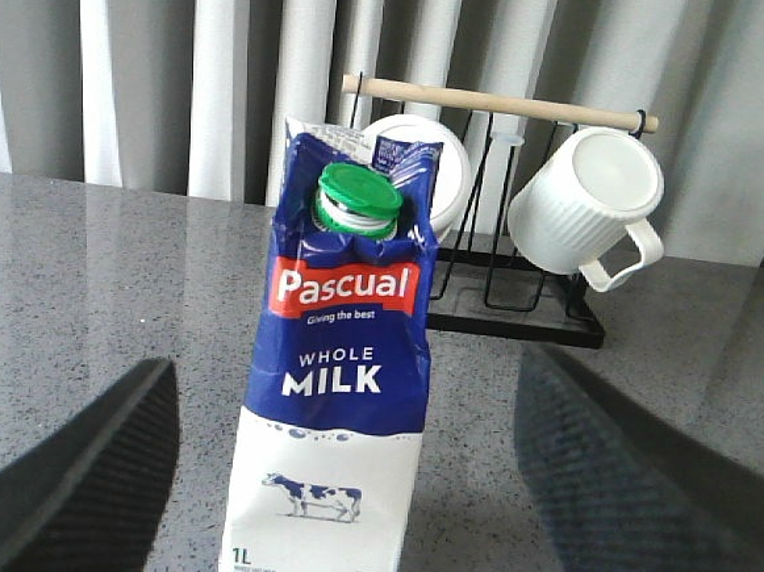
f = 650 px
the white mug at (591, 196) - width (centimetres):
10
